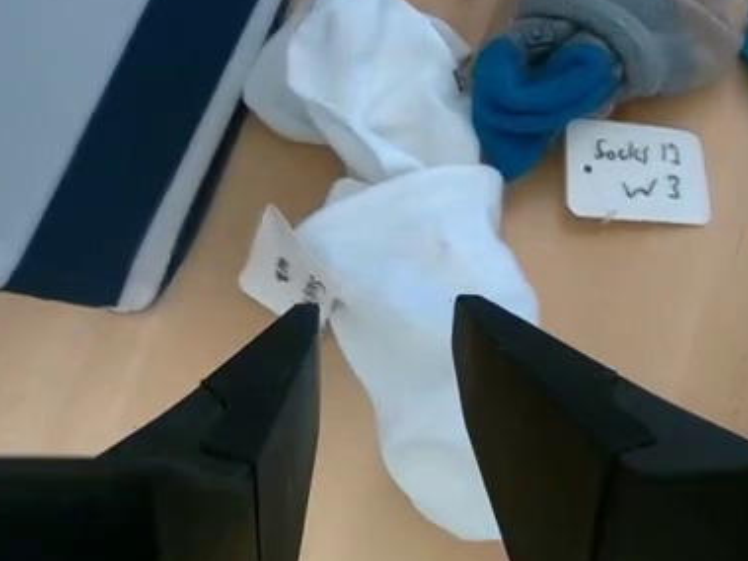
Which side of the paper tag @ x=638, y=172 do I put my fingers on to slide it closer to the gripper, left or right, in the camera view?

Right.

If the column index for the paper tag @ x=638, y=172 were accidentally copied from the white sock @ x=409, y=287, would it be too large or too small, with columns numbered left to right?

Too small.

